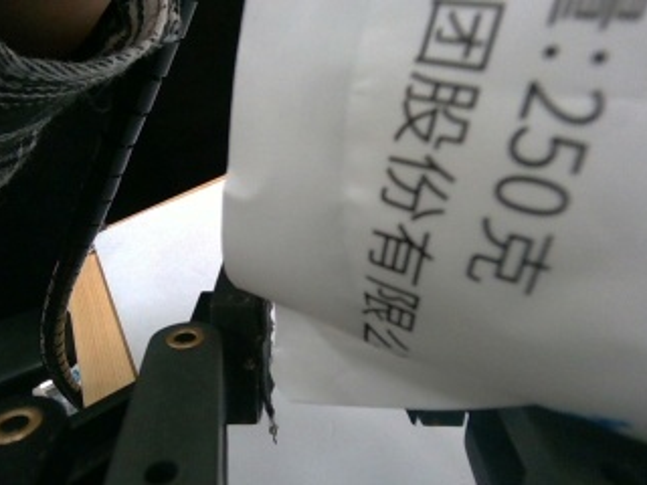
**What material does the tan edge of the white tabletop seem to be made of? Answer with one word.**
Wood

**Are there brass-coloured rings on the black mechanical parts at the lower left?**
Yes, the black parts at the lower left have brass-coloured rings set into them.

**What's the z-distance of the spot near (484, 203) from the camera?**
5.1cm

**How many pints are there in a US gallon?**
There are eight US pints in a US gallon.

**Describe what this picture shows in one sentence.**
A close-up view from a gripper shows a white package with black Chinese printing, with black mechanical parts and a white surface with a tan edge behind it.

**Point (174, 275) or point (633, 205): which one is nearer the camera?**
point (633, 205)

